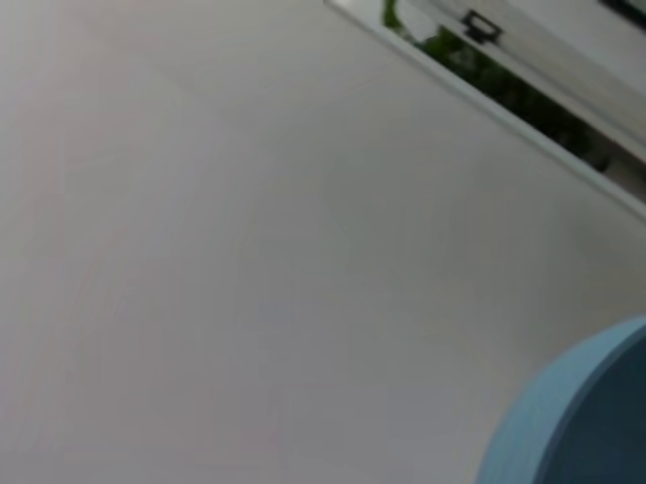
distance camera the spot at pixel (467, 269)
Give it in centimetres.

About 79.7 centimetres from the camera.

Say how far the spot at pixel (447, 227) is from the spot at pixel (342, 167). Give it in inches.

Just about 6.5 inches.

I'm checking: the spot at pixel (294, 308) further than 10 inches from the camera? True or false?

True

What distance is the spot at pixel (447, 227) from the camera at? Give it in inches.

32.9 inches or so.

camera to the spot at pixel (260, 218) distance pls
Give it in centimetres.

Looks like 68.9 centimetres.

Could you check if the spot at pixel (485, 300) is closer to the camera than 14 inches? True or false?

False

